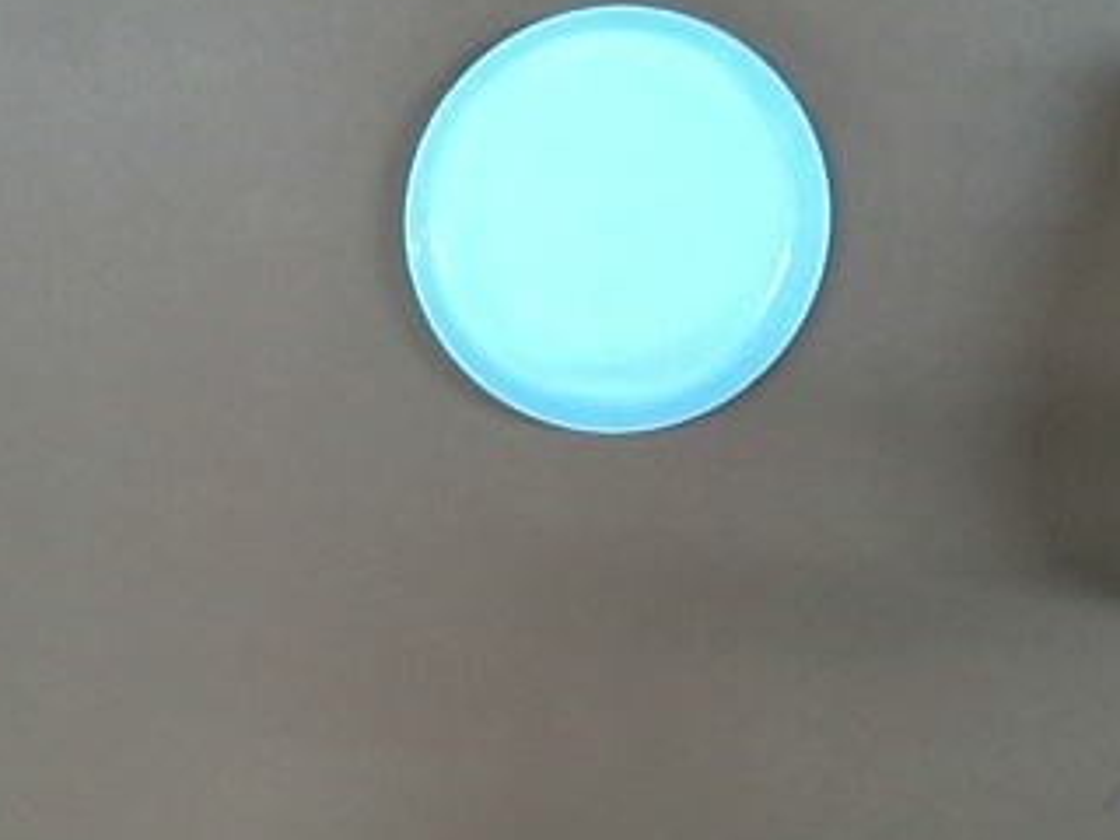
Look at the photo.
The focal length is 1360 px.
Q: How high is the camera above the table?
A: Approx. 0.622 metres
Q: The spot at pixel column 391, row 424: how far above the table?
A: Approx. 0.000 metres
